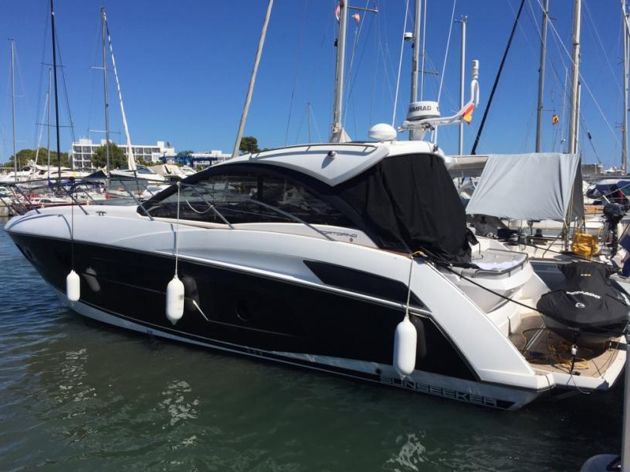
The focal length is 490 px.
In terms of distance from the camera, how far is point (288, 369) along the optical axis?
5.00 metres

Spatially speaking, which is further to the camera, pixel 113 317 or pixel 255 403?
pixel 113 317

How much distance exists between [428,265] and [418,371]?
0.94 meters

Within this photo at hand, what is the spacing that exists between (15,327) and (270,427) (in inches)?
177

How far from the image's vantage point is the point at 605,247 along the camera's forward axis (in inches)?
300

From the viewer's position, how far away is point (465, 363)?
4.03m

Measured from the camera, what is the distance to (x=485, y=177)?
7.83m

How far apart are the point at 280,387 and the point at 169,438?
1.15m

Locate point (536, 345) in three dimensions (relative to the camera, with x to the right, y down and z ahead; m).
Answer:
(2.08, 1.03, 4.63)

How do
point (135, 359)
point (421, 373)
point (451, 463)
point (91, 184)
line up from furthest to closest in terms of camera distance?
point (91, 184) → point (135, 359) → point (421, 373) → point (451, 463)

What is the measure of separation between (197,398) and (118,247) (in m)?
2.01

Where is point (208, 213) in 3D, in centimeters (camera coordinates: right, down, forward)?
(-116, -25, 538)

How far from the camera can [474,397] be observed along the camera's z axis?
13.7ft

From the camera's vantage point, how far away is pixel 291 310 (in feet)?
15.2

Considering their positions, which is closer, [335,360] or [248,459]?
[248,459]

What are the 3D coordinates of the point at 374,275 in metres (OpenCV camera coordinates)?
(0.51, 0.34, 4.25)

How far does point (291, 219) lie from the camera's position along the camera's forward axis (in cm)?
491

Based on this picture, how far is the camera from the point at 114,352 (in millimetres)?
5568

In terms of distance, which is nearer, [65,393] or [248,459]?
[248,459]

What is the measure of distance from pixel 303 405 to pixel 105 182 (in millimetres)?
4031

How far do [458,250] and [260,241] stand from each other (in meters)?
1.92

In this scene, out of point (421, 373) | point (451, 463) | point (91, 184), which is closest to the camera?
point (451, 463)

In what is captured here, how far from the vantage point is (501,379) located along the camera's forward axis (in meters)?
3.91
